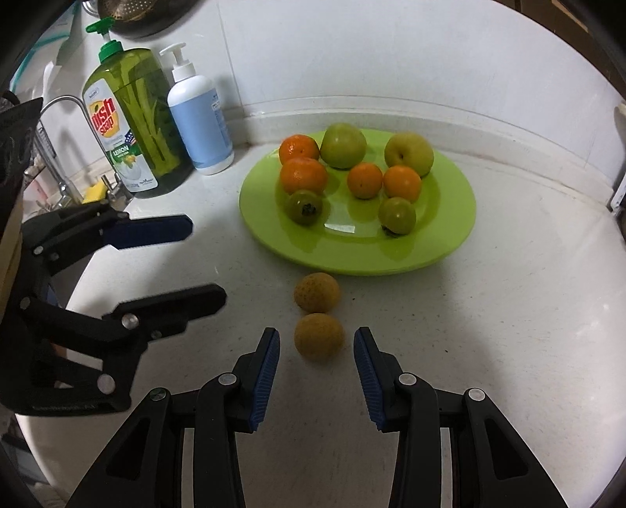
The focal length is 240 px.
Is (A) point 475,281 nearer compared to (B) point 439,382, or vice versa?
(B) point 439,382

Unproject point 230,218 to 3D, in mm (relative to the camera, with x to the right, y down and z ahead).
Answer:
(-84, -49, 222)

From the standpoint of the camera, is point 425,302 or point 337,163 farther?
point 337,163

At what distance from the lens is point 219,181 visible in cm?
26.9

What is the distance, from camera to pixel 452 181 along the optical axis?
19.9 centimetres

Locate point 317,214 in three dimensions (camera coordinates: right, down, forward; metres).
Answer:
(0.001, -0.040, 0.178)

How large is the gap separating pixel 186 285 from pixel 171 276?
0.023 m

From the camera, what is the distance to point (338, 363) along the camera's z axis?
0.135m

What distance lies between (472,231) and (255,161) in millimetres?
266

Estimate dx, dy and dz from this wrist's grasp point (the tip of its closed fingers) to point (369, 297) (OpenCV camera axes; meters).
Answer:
(0.035, -0.017, 0.030)

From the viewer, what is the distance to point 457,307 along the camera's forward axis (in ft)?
0.477

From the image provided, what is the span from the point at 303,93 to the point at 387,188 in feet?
0.625

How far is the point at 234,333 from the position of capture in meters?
0.153

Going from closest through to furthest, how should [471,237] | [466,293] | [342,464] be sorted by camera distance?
1. [342,464]
2. [466,293]
3. [471,237]

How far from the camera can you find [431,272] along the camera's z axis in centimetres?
16.4

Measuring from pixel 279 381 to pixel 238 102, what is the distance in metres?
0.349

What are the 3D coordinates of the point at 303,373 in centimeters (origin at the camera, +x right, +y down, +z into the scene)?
(-0.8, 6.2, 13.4)

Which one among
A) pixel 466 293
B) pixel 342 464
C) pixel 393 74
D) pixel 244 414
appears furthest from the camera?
pixel 393 74

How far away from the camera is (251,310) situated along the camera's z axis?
162mm

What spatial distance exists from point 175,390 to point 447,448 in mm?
177

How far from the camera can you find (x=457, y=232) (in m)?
0.159

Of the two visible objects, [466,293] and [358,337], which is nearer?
[358,337]

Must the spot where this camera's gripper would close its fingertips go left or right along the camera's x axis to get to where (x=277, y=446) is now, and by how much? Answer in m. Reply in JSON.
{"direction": "left", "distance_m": 0.023}

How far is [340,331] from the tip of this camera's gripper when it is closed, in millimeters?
13

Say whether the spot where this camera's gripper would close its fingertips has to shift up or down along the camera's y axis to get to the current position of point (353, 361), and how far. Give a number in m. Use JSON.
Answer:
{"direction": "down", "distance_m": 0.019}

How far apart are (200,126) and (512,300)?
0.353 metres

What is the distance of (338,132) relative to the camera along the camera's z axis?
0.209 meters
